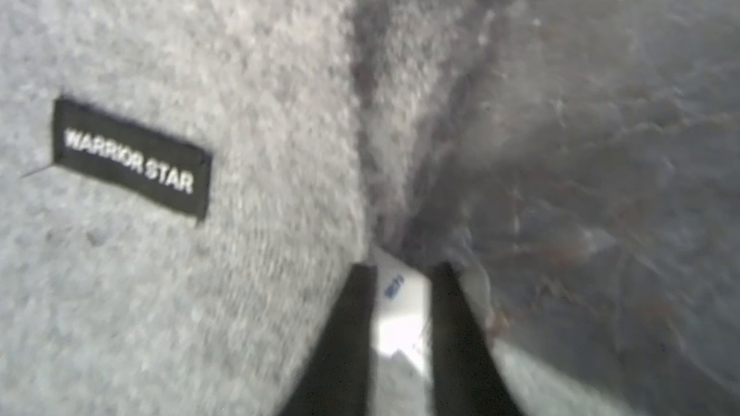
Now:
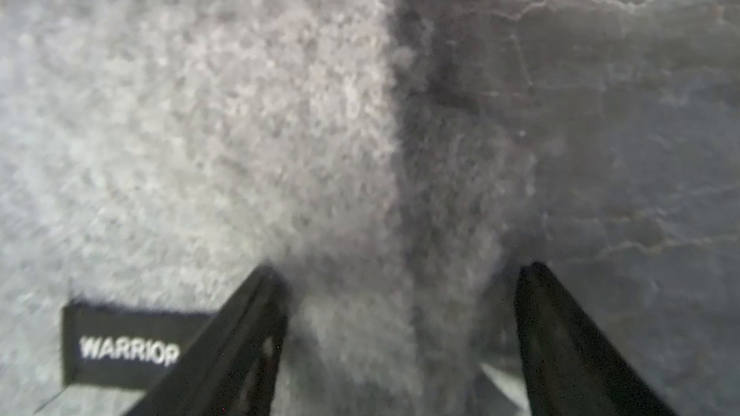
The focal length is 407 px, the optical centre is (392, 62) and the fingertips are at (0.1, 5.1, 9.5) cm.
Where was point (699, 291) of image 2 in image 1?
[716, 169]
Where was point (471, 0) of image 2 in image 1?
out of view
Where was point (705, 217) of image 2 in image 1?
[725, 94]
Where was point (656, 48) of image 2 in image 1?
out of view
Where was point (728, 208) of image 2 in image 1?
out of view
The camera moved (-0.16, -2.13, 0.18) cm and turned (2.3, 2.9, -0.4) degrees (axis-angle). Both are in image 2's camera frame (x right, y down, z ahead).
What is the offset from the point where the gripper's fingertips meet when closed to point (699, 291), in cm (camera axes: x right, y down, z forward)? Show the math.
In image 1: (716, 169)
Lens distortion: small
With the camera's turn undone = (716, 169) rotated by (-2.3, -2.9, 0.4) degrees = (686, 184)
Shift in y = 184 − 291 = -107 px
Pixels from centre = 184 − 62 = 122 px
Depth = (focal length × move down − pixels from centre × move ahead) ÷ shift = (407 × (-2.13) − 122 × 0.18) ÷ (-107) = (-866.91 − 21.96) ÷ (-107) = -888.87 ÷ (-107) = 8.3 cm
Right of the camera ≈ 6.3 cm
Down from the camera ≈ 4.4 cm
From the fingertips = (right, down, depth) − fingertips = (6.3, 4.4, 8.3) − (0.1, 5.1, 9.5) = (6.2, -0.7, -1.2) cm
If I closed now, would that point be between the fingertips? no
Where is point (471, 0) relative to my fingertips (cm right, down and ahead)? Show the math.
In image 1: out of view, so can't triangulate
Depth ≈ 10.4 cm
Right of the camera = (x − centre x) × depth ÷ focal length = (471 − 392) × 10.4 ÷ 407 = 2.0 cm
Down from the camera = (y − centre y) × depth ÷ focal length = (0 − 62) × 10.4 ÷ 407 = -1.6 cm
From the fingertips = (right, down, depth) − fingertips = (2.0, -1.6, 10.4) − (0.1, 5.1, 9.5) = (1.9, -6.7, 0.9) cm
If I closed now, would that point be between the fingertips? no
